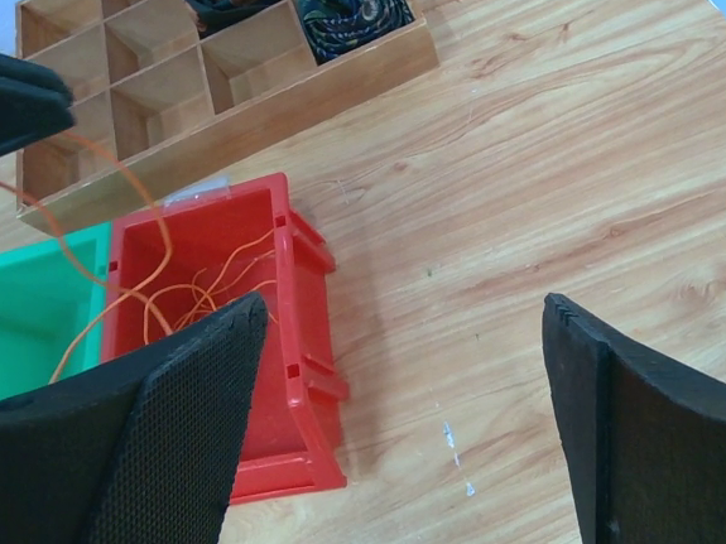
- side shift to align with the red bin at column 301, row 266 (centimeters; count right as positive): -7.1
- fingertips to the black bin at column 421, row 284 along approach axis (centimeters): no black bin visible
